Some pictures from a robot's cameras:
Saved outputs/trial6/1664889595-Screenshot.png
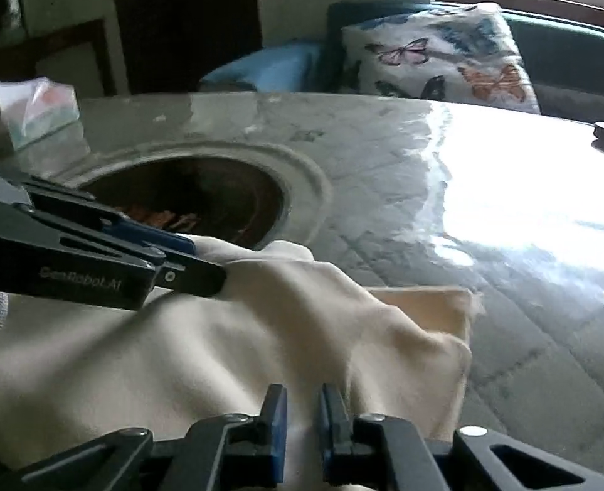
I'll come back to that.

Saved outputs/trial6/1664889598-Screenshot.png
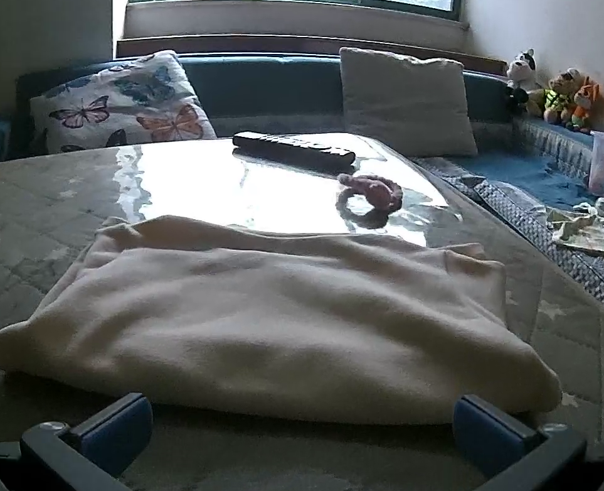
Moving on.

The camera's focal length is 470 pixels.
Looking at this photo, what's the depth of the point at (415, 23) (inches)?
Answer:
101.5
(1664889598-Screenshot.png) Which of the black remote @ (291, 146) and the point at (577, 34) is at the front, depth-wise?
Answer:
black remote @ (291, 146)
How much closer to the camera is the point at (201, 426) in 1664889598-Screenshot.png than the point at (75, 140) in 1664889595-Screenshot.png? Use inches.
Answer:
14.1
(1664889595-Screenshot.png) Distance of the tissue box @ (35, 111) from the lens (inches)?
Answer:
22.0
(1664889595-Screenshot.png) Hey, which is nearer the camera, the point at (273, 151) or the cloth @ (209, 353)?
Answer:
cloth @ (209, 353)
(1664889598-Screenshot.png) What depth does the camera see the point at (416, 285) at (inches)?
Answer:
10.2
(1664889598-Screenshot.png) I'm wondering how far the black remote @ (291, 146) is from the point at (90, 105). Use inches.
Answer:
48.2
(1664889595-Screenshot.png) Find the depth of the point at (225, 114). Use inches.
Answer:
21.9
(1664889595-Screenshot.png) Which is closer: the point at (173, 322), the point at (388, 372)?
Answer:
point at (388, 372)
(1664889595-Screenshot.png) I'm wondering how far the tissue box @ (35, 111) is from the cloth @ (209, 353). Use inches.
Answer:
22.0
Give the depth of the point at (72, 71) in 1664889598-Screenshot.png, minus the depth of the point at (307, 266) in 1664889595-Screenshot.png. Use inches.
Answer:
56.2
